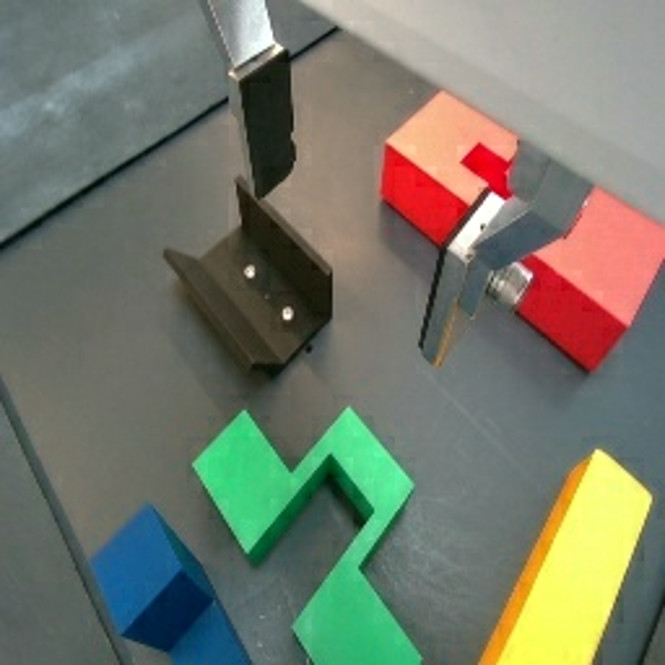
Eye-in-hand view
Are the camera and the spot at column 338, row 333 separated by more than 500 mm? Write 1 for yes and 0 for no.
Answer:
0
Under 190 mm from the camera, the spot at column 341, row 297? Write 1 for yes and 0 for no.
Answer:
0
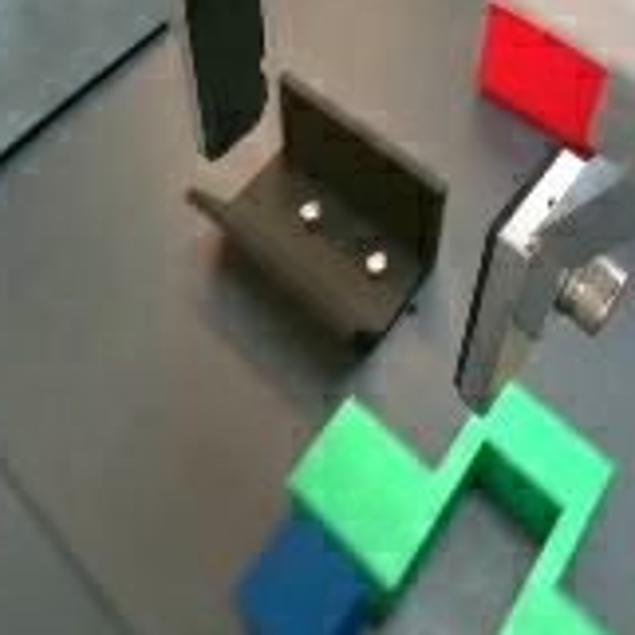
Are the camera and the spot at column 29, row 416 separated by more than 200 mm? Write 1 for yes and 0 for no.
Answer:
1
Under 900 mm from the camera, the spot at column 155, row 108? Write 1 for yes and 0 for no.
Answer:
1
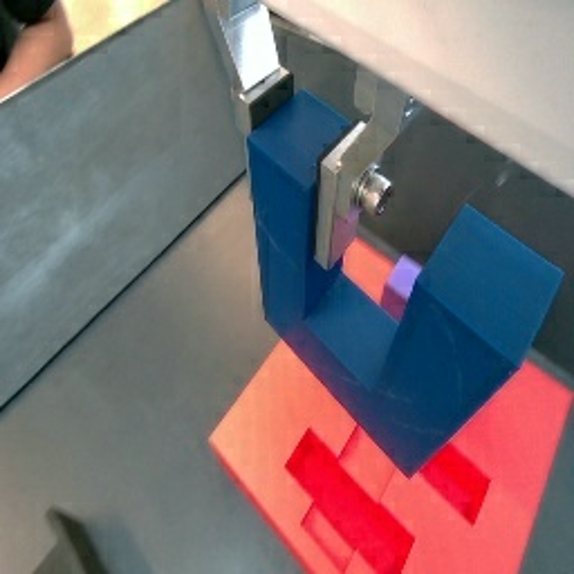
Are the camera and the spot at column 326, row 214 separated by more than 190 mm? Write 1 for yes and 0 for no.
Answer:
0
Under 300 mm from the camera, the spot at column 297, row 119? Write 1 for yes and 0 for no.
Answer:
1
